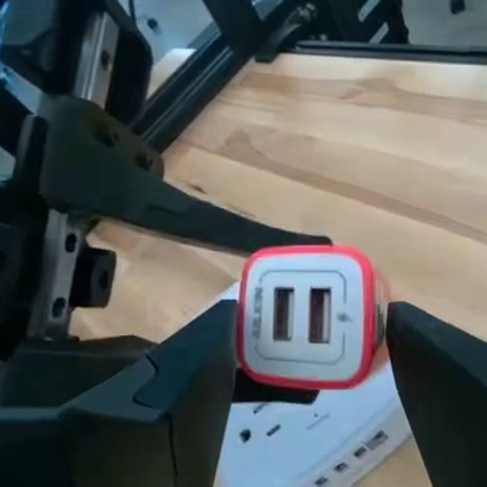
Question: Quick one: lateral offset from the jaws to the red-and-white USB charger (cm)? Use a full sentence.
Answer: The off-center distance of the red-and-white USB charger from the gripper centerline is 0.4cm to the left.

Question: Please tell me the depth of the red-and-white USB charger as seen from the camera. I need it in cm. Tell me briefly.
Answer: The red-and-white USB charger sits 9.7cm from the camera.

